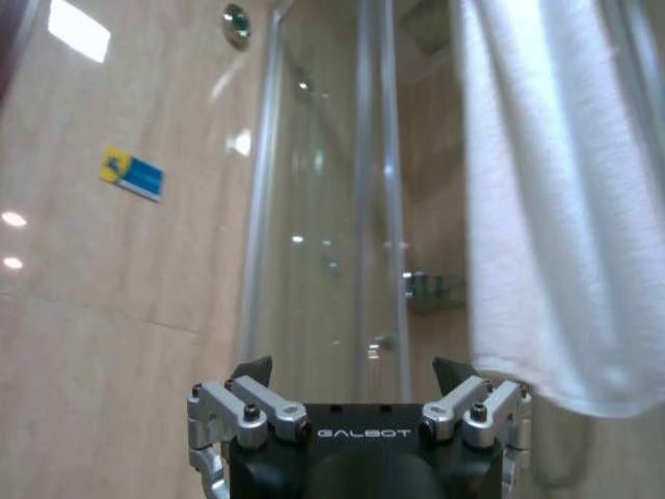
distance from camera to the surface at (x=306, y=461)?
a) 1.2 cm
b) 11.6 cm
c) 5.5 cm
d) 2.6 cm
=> b
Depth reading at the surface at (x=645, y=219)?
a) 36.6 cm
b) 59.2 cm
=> a
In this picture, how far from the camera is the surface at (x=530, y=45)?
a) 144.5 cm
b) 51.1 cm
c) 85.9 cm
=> b
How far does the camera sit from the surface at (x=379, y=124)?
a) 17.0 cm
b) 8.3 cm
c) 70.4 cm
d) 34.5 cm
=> c
